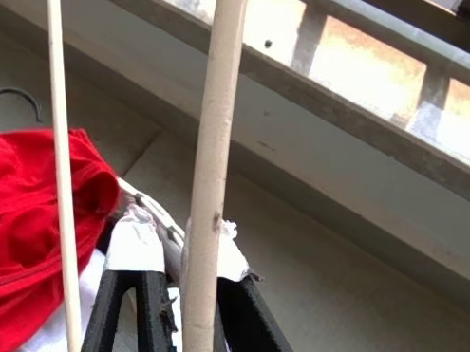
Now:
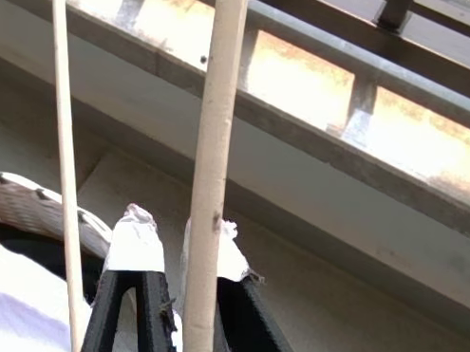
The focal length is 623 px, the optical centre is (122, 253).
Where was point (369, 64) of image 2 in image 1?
[443, 54]
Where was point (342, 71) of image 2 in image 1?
[413, 61]
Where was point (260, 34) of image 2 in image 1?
[329, 20]
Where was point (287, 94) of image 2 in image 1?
[353, 83]
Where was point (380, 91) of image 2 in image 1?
[453, 83]
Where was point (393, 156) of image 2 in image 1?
[464, 151]
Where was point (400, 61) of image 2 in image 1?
out of view
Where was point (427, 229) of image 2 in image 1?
out of view
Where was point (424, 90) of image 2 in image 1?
out of view
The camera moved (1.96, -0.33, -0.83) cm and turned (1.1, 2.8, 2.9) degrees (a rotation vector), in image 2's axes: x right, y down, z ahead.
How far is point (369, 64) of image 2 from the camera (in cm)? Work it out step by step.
Match in image 1: (443, 54)
Lens distortion: small
Corrected for the turn = (443, 54) rotated by (-1.1, -2.8, -2.9) degrees = (394, 57)
Parallax in x = 394 - 369 = 25 px
Pixels from centre = 394 - 122 = 272 px
Depth = (focal length * move right - pixels from centre * move ahead) / parallax = (623 * 1.96 - 272 * (-0.83)) / 25 = (1221.08 - (-225.76)) / 25 = 1446.84 / 25 = 57.9 cm
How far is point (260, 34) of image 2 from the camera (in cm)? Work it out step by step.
Match in image 1: (329, 20)
Lens distortion: small
Corrected for the turn = (329, 20) rotated by (-1.1, -2.8, -2.9) degrees = (283, 28)
Parallax in x = 283 - 260 = 23 px
Pixels from centre = 283 - 122 = 161 px
Depth = (focal length * move right - pixels from centre * move ahead) / parallax = (623 * 1.96 - 161 * (-0.83)) / 23 = (1221.08 - (-133.63)) / 23 = 1354.71 / 23 = 58.9 cm
